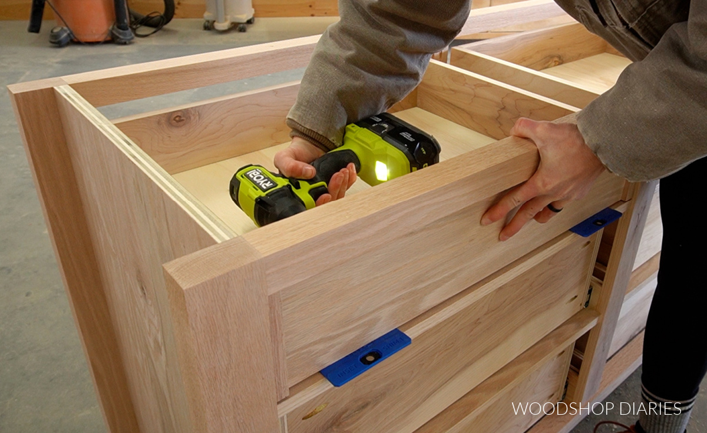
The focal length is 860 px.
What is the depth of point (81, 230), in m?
0.896
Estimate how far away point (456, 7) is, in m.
0.873
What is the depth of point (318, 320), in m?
0.658
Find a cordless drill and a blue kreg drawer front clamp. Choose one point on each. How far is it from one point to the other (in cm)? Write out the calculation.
Cordless drill: at (358, 147), depth ~ 90.5 cm
Blue kreg drawer front clamp: at (365, 357), depth ~ 70.0 cm
Difference in the image plane ~ 18.7 cm
Depth difference = 90.5 - 70.0 = 20.5 cm
Total distance = sqrt(difference in the image plane**2 + depth difference**2) = sqrt(18.7**2 + 20.5**2) = 27.7 cm
